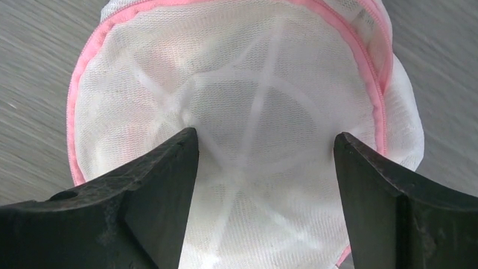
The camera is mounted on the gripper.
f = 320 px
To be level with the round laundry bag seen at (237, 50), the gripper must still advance 0.8 inches.
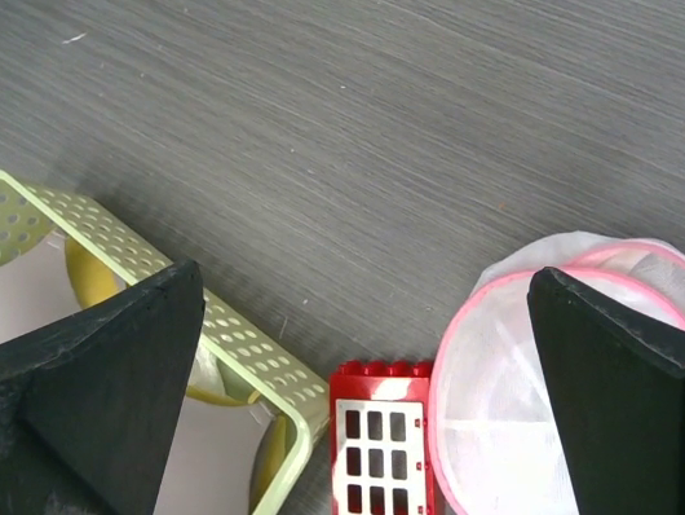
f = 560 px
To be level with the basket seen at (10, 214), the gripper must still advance 6.9 inches.
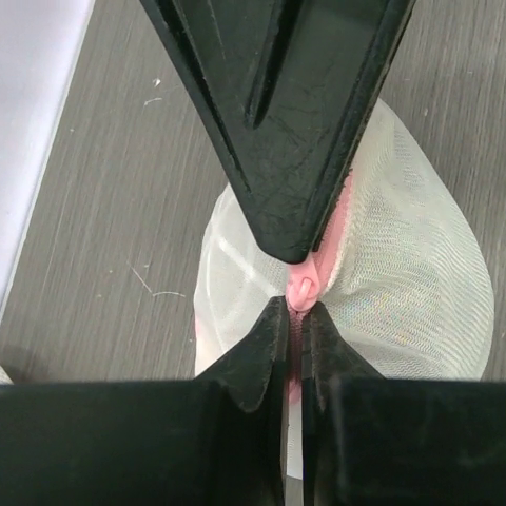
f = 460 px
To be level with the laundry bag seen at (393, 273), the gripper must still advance 0.7 inches.
